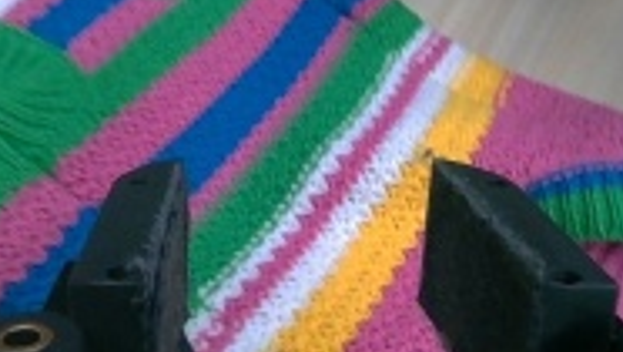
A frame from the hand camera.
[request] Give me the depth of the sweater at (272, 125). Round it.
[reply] 20 cm
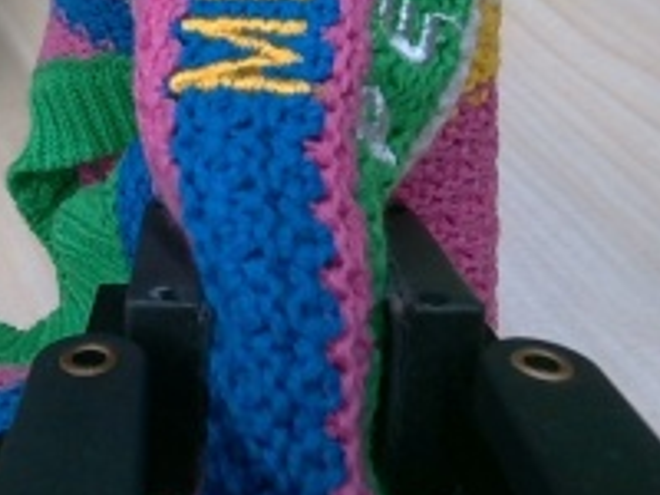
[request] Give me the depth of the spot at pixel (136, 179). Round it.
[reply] 11 cm
